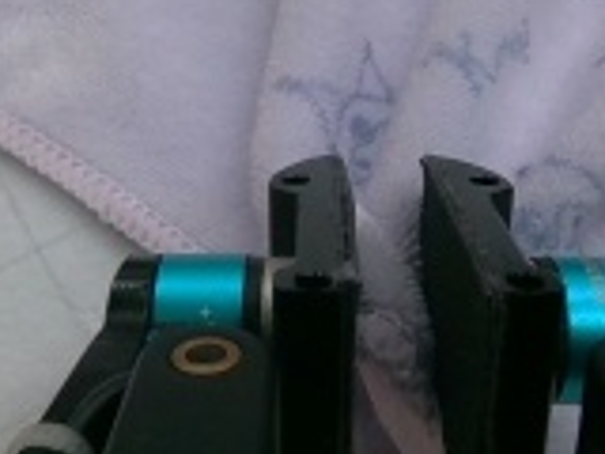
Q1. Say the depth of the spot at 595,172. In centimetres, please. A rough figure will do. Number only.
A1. 12

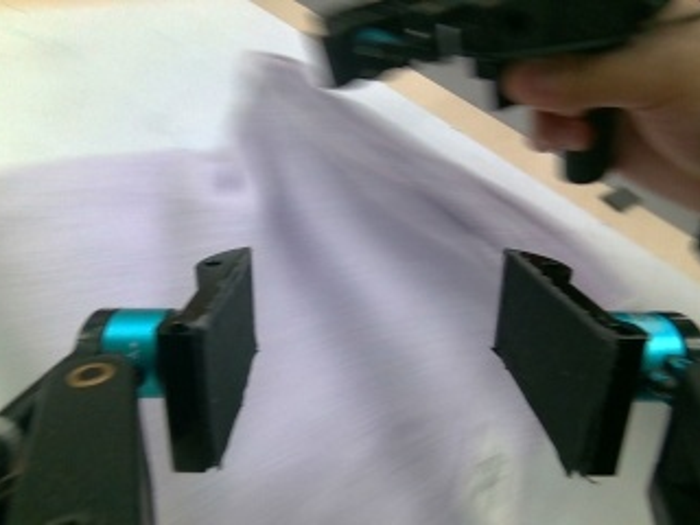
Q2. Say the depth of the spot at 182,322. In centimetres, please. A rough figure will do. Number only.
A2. 7

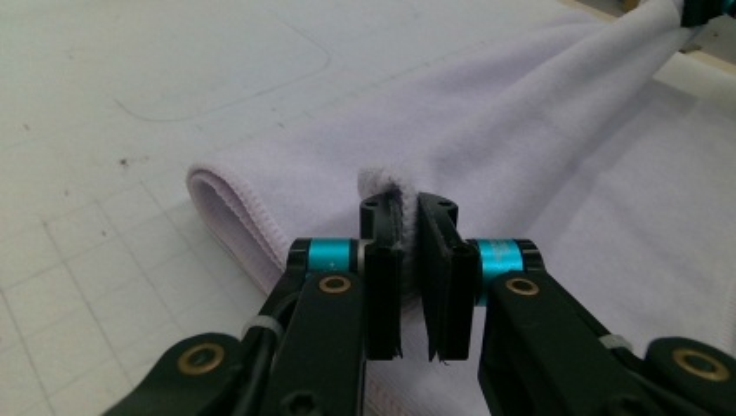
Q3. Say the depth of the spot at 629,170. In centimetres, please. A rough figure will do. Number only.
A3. 23

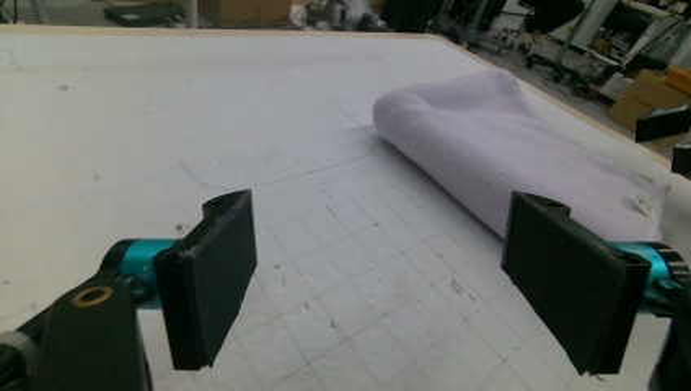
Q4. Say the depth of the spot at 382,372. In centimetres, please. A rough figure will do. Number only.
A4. 14

